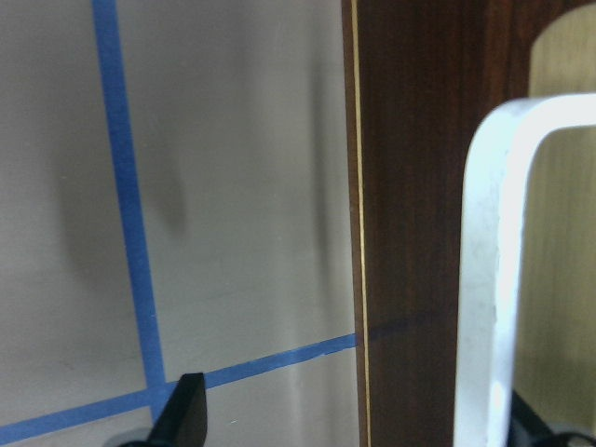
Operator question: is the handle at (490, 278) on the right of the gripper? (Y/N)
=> Y
